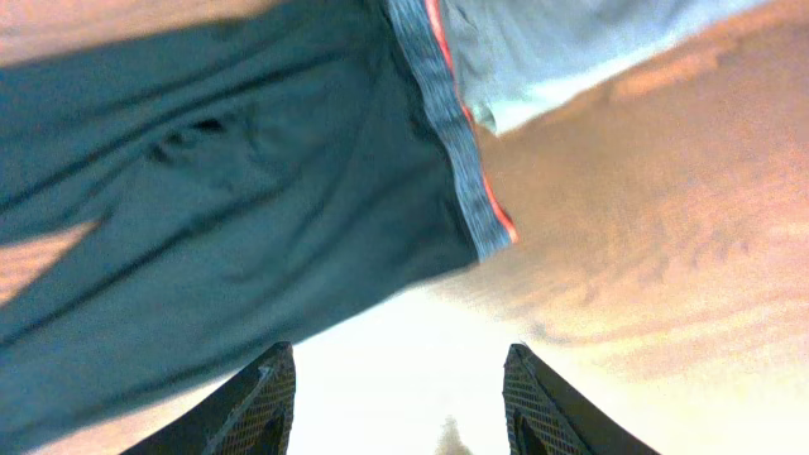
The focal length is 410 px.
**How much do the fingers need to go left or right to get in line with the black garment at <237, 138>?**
150 millimetres left

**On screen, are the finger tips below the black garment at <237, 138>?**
yes

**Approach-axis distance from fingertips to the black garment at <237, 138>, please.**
roughly 296 millimetres

